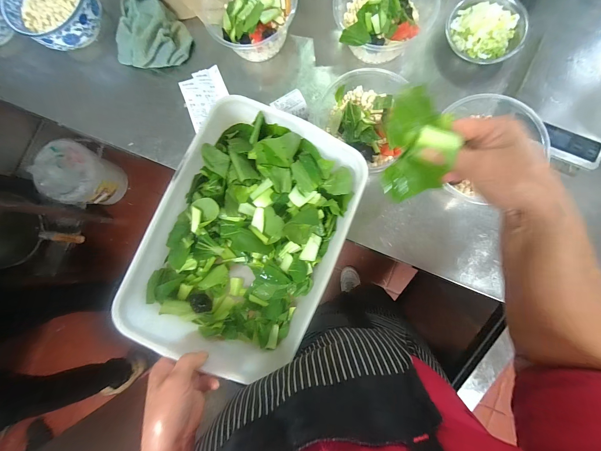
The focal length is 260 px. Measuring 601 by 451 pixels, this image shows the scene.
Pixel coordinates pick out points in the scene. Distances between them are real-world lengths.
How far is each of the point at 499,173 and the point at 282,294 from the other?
0.30m

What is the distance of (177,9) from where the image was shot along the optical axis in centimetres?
53.8

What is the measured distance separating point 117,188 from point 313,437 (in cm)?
147.3

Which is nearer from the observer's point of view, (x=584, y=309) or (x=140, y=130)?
(x=584, y=309)

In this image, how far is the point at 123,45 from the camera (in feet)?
1.72

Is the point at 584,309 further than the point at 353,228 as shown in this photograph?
No

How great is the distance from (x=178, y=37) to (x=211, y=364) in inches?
23.94

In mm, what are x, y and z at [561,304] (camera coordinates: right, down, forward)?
(228, 69, 229)

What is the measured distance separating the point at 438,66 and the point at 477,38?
6.5 centimetres

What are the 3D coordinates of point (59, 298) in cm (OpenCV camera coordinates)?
(-107.3, 32.4, 116.5)

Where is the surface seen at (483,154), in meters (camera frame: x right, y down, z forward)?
(0.159, -0.062, 0.228)

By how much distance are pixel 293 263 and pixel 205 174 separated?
172mm

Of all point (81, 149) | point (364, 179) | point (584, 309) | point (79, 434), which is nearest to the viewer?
point (584, 309)

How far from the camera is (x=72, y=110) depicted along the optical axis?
57.1cm

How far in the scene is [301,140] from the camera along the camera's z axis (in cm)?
36.4

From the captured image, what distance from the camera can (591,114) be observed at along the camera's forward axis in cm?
55.2

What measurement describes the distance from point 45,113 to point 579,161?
1.05m

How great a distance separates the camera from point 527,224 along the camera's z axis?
230mm

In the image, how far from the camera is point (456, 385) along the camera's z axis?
1.624ft

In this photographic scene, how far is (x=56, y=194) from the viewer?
1.07 m

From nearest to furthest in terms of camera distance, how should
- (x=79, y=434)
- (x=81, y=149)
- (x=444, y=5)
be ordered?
(x=444, y=5), (x=79, y=434), (x=81, y=149)

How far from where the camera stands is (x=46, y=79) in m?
0.59

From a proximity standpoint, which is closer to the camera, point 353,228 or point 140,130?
point 353,228
